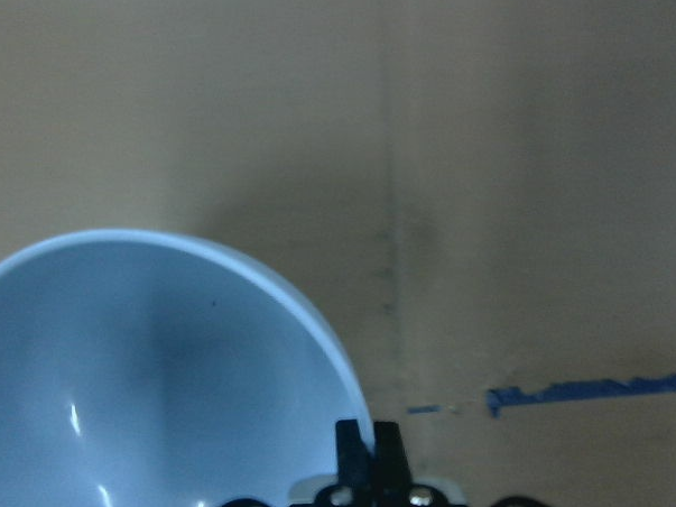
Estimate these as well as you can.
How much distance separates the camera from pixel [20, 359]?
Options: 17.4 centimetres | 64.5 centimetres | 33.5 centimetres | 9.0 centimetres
17.4 centimetres
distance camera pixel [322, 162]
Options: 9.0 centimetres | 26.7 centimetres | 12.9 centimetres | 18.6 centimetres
26.7 centimetres
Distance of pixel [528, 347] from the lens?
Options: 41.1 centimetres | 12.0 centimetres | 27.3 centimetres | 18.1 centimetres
27.3 centimetres
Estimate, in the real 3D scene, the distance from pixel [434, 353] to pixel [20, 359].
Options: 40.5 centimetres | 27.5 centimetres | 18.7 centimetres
18.7 centimetres
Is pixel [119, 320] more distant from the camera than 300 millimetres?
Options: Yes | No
No
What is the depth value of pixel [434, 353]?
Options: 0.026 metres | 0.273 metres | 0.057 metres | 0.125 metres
0.273 metres
